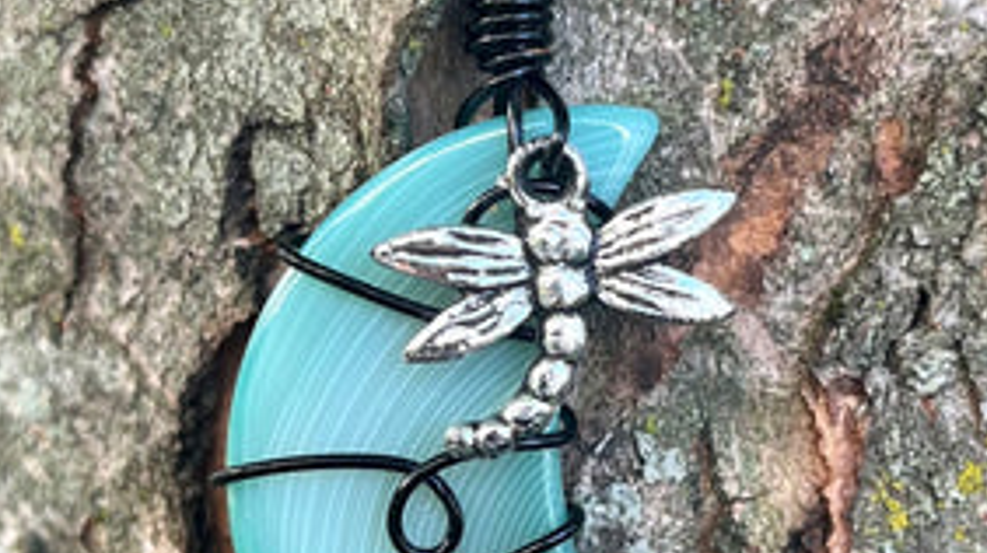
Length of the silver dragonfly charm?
0.018 meters
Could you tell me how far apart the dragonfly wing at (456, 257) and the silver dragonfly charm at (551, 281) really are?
0.005 meters
